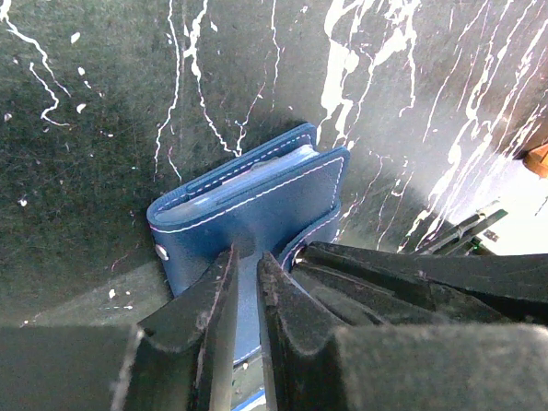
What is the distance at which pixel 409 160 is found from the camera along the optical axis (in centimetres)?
23.8

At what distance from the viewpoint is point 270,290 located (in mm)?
101

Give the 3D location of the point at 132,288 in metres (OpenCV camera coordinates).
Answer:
(-0.053, 0.031, 0.146)

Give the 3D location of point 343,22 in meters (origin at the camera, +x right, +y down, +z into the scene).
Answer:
(0.024, -0.063, 0.138)

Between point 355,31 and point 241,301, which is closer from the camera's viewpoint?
point 355,31

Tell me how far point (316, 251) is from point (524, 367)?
0.136m

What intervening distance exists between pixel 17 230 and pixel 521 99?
336 millimetres

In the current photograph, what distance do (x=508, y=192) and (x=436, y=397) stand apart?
0.502m

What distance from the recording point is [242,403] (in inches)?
12.07

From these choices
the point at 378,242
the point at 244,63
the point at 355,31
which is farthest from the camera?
the point at 378,242

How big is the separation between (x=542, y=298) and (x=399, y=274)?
42 mm

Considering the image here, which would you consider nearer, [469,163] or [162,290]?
[162,290]

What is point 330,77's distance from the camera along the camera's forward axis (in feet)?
0.493

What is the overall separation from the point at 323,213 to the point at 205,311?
95mm

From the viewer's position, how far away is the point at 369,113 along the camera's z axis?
0.596ft

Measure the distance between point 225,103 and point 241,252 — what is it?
0.056 m

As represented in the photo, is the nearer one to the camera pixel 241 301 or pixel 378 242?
pixel 241 301

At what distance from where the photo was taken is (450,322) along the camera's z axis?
135 mm

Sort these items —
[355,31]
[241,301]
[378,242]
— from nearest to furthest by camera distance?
[355,31] < [241,301] < [378,242]

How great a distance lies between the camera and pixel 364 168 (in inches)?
8.19

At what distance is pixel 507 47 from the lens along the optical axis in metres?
0.236

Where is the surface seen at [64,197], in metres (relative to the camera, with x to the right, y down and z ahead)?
(-0.058, -0.002, 0.106)

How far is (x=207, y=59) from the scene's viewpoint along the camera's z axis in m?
0.111
